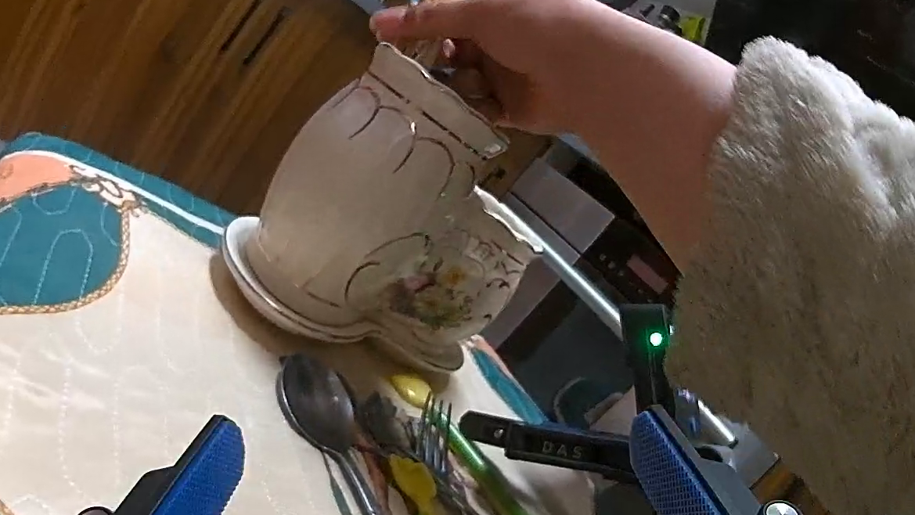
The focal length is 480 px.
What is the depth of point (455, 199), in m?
0.23
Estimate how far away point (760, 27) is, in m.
0.90
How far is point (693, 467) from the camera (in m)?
0.08
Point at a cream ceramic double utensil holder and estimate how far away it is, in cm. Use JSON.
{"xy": [370, 187], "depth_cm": 20.8}
